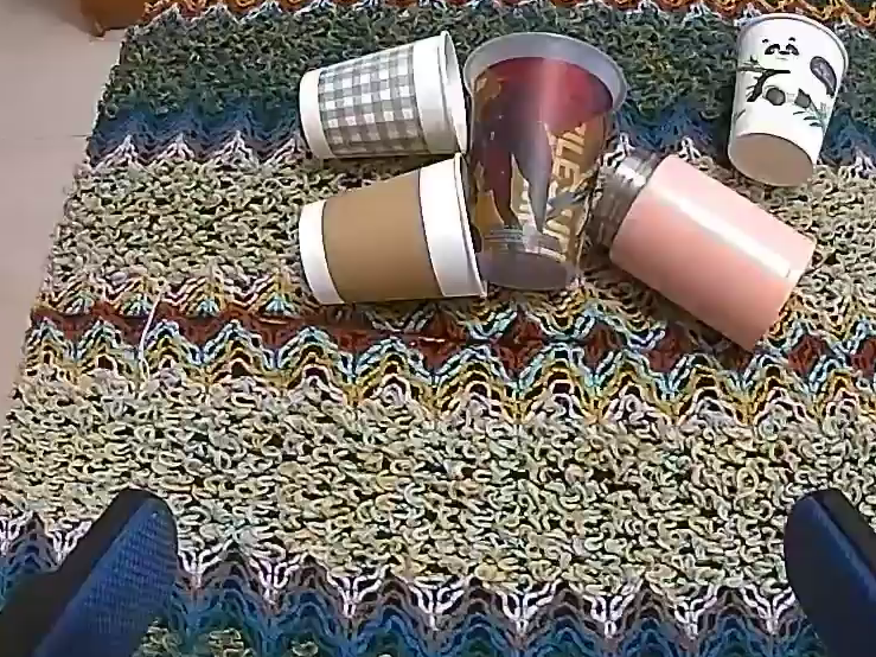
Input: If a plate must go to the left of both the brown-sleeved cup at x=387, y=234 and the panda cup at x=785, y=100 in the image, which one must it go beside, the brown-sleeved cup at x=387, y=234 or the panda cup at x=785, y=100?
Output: the brown-sleeved cup
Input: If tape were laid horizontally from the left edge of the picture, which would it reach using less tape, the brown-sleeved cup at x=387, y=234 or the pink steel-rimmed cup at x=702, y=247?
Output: the brown-sleeved cup
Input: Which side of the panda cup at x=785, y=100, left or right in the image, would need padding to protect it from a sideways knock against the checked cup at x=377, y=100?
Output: left
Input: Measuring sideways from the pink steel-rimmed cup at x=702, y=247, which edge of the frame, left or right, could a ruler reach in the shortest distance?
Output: right
